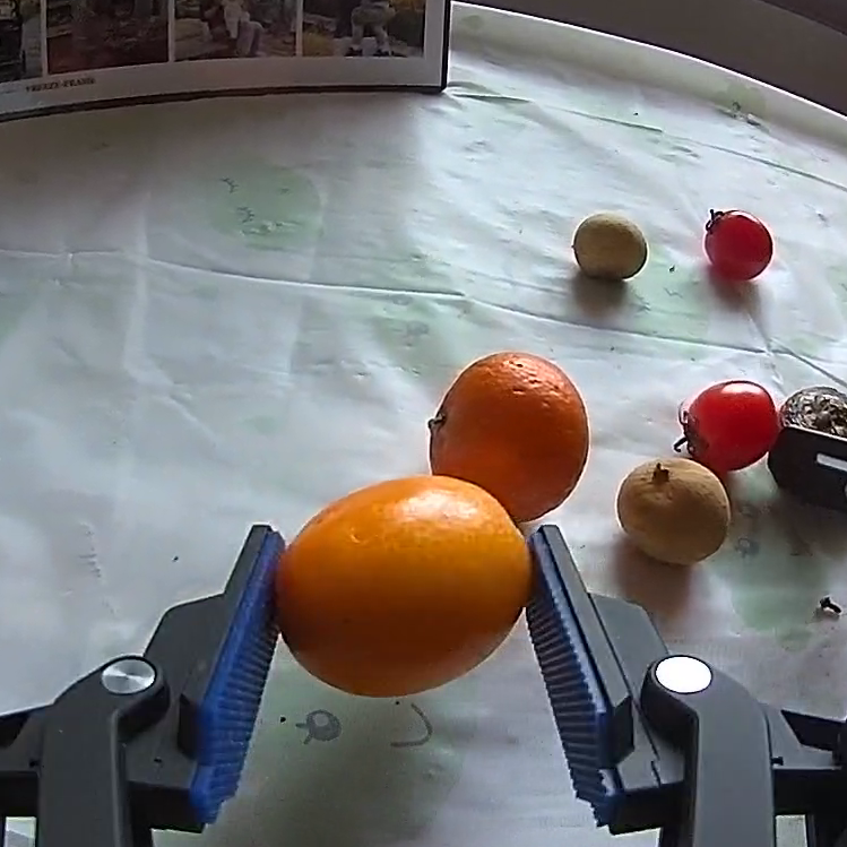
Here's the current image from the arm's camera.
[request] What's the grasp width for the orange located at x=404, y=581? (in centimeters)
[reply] 4.1 centimeters.
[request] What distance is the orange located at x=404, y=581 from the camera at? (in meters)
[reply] 0.099 meters.
